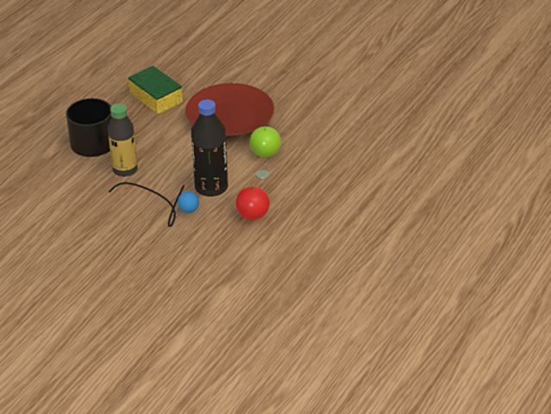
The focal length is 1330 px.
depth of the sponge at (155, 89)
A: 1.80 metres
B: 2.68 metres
B: 2.68 metres
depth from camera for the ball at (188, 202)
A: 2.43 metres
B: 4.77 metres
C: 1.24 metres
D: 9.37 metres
A: 2.43 metres
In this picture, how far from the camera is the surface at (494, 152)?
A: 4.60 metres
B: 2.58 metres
B: 2.58 metres
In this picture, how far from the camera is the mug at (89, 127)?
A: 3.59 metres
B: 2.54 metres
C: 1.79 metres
B: 2.54 metres
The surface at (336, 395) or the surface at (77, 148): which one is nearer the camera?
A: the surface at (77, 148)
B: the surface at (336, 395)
B: the surface at (336, 395)
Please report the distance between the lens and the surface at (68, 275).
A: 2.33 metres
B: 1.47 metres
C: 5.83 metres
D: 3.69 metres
A: 2.33 metres
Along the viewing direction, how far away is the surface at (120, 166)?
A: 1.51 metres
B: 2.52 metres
B: 2.52 metres
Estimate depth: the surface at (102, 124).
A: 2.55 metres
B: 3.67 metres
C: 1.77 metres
A: 2.55 metres
